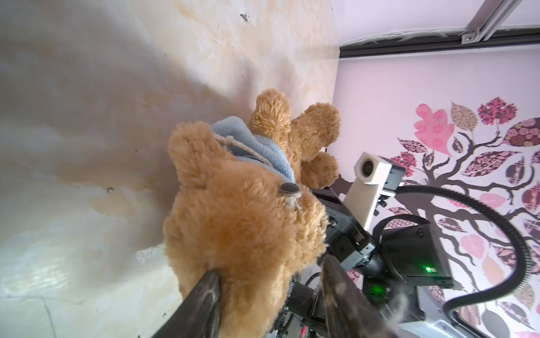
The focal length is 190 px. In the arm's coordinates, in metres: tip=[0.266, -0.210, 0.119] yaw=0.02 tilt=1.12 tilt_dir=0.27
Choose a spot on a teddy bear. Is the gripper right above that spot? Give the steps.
Teddy bear: pixel (246, 221)
Going straight down, the gripper lands at: (140, 217)
Offset right in the image: about -0.004 m
Offset up in the image: about 0.024 m, after correcting for the viewing angle (in raw pixels, the point is below the landing spot)
Image right, in the arm's axes = (cos(yaw), sin(yaw)) = (cos(0.02), sin(0.02)) = (1.000, 0.020)
Image up, in the arm's axes = (-sin(yaw), cos(yaw)) = (-0.020, 1.000)
Move = offset right * image right + offset up * image up = -0.004 * (1.000, 0.020) + 0.024 * (-0.020, 1.000) = (-0.004, 0.024) m
New position = tip + move = (0.266, -0.210) + (-0.004, 0.024) = (0.262, -0.186) m
Distance to move = sqrt((-0.004)^2 + 0.024^2) = 0.024 m
Lined up (within 0.02 m)? 0.024 >= 0.02, so no
